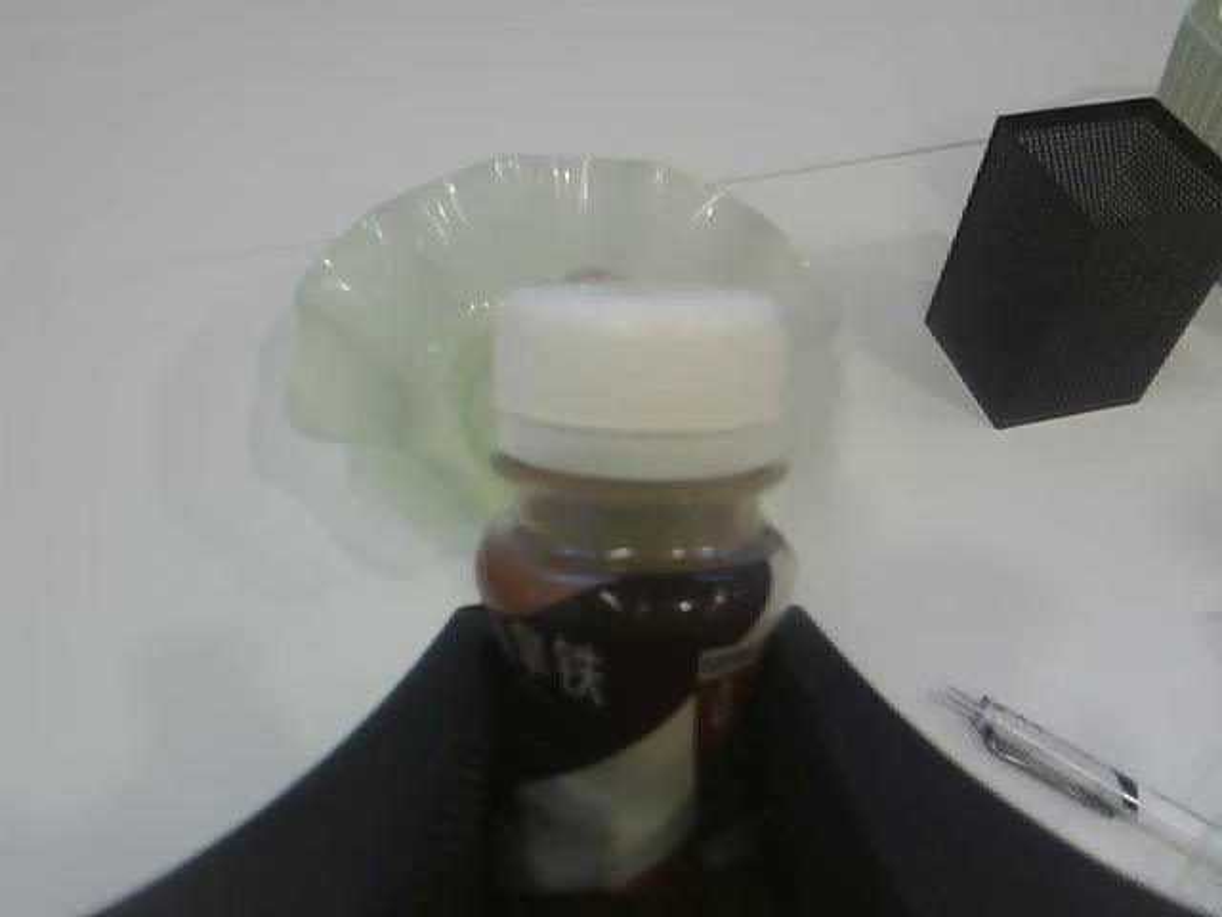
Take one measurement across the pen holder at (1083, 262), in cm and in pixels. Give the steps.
Real span ≈ 13.8 cm
Opposite edges: (1027, 421), (1143, 99)
Span in the image = sqrt((1143 - 1027)^2 + (421 - 99)^2) = 342 px
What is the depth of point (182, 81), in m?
0.581
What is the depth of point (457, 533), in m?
0.370
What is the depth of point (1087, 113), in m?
0.382
